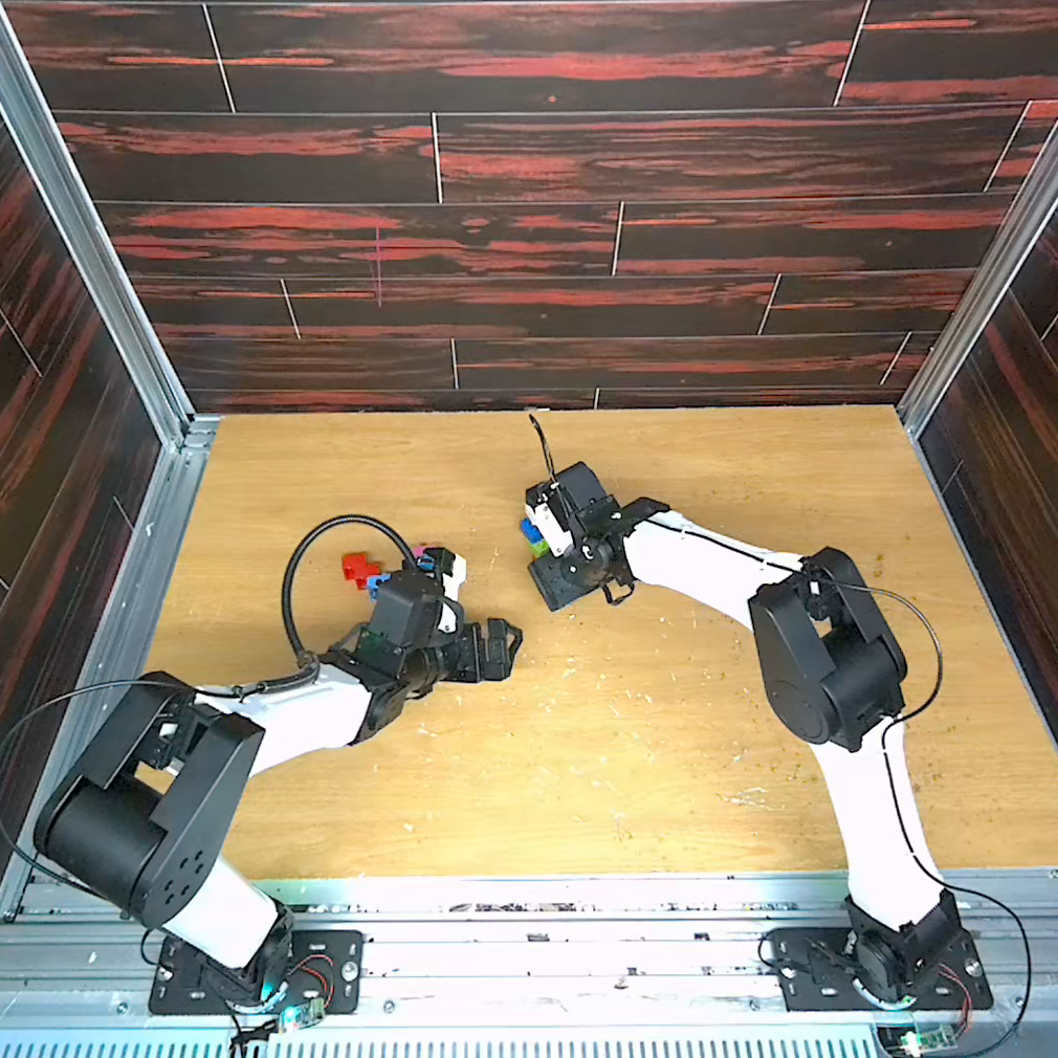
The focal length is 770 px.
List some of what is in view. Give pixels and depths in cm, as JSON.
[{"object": "small red lego brick", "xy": [353, 564], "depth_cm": 104.5}, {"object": "aluminium front rail frame", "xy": [457, 965], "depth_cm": 76.5}]
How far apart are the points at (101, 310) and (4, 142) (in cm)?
23.5
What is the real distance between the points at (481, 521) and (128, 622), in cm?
49.6
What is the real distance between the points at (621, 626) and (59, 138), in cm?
89.8
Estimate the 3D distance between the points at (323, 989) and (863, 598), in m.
0.616
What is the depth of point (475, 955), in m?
0.775
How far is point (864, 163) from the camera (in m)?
0.918
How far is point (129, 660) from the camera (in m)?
0.995
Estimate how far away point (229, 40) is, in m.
0.808
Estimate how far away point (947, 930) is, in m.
0.660
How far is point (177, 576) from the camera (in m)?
1.062
